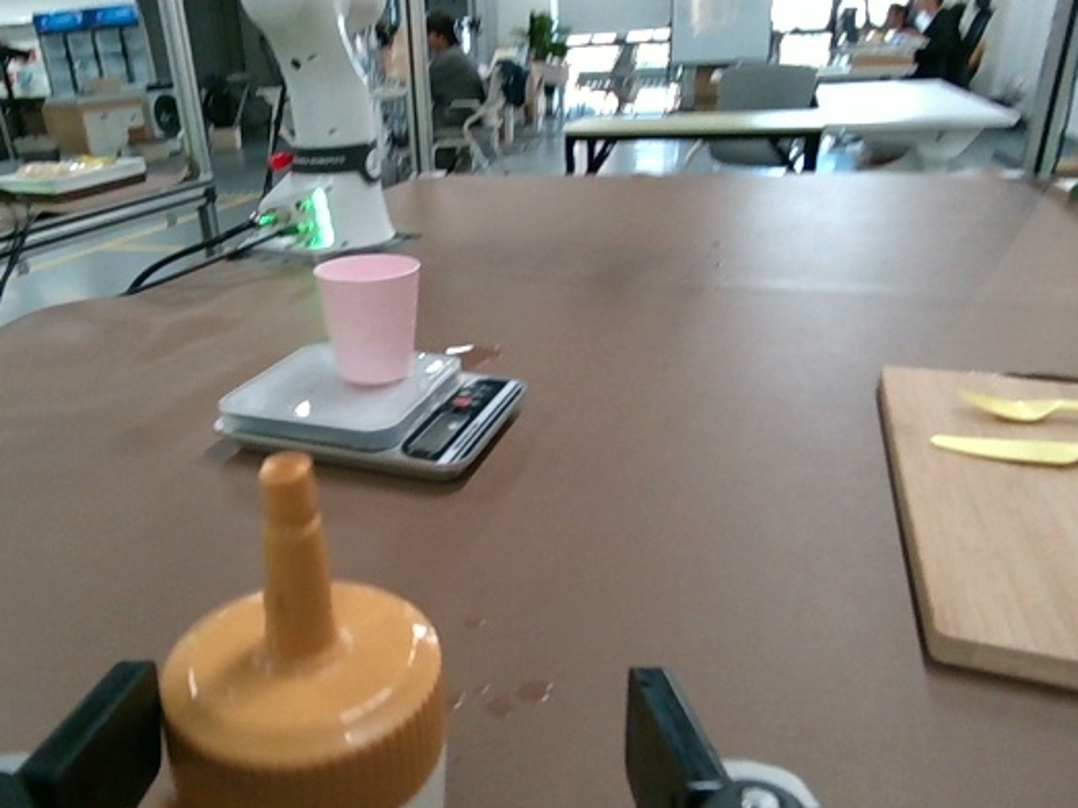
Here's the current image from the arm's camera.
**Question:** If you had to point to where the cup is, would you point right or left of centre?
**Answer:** Left.

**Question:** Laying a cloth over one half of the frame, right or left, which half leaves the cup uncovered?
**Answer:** Right.

